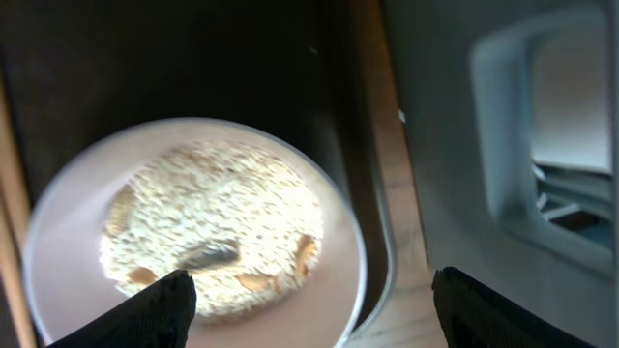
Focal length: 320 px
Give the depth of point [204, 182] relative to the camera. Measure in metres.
It's roughly 0.135 m from the lens.
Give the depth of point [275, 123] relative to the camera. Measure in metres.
It's roughly 0.150 m from the lens.
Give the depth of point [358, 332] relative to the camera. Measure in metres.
It's roughly 0.179 m from the lens.
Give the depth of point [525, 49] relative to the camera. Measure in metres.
It's roughly 0.086 m from the lens.
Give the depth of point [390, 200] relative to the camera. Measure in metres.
It's roughly 0.166 m from the lens.
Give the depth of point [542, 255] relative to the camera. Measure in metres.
It's roughly 0.093 m from the lens.
